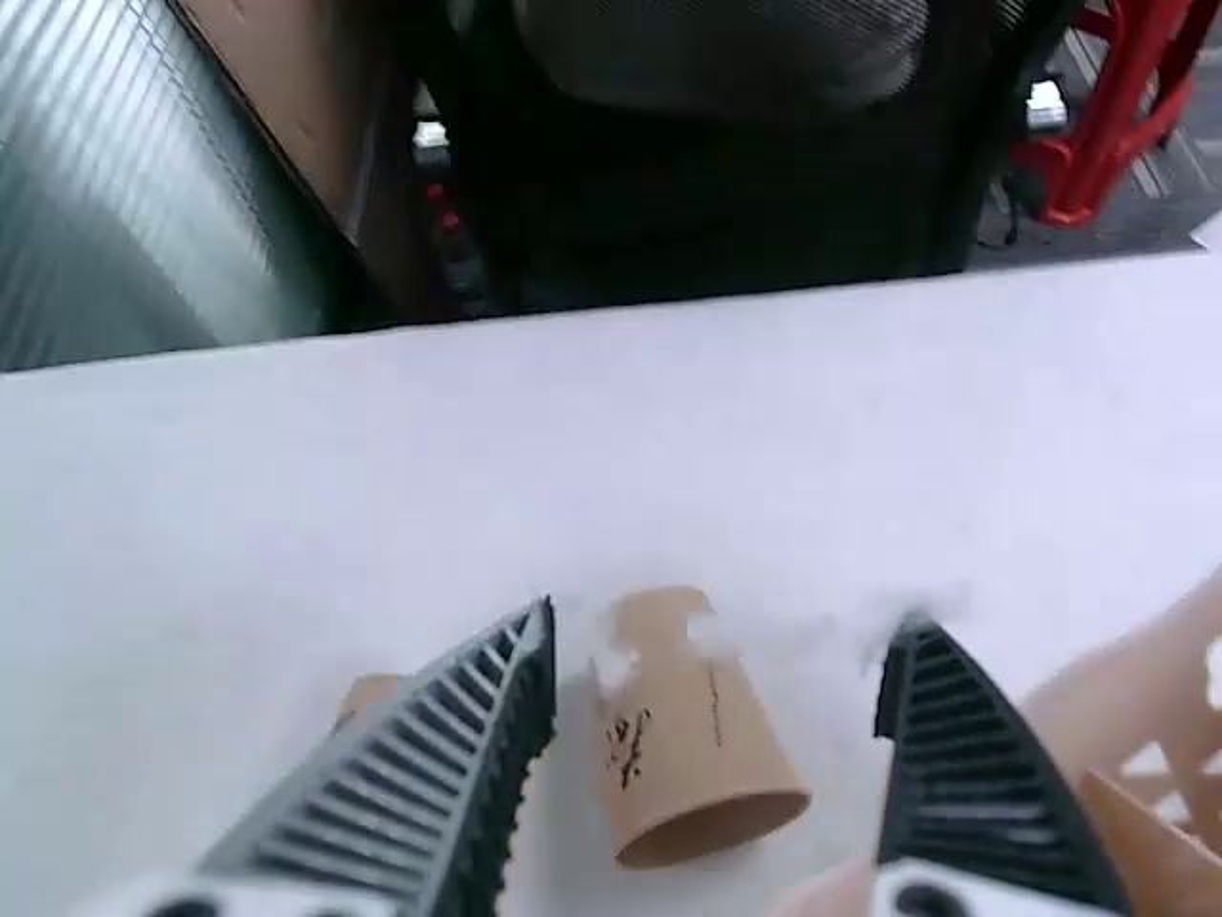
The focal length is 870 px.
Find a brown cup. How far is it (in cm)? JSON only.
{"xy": [690, 755], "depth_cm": 27.0}
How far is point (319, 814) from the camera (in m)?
0.088
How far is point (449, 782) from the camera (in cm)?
9.6
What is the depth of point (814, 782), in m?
0.328
